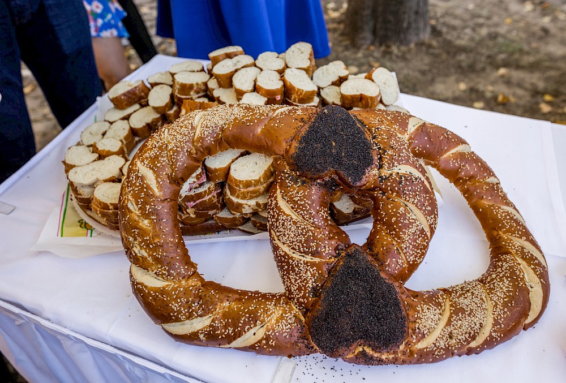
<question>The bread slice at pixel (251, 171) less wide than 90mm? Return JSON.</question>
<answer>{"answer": true}</answer>
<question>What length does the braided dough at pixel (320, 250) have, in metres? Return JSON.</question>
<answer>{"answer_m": 0.632}</answer>
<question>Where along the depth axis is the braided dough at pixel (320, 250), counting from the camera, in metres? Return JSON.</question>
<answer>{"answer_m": 0.704}</answer>
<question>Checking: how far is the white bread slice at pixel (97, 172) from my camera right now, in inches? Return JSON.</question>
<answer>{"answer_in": 33.8}</answer>
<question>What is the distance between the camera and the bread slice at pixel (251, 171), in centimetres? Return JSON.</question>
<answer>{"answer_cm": 78.6}</answer>
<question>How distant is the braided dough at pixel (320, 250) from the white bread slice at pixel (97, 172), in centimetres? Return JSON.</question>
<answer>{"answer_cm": 41.9}</answer>
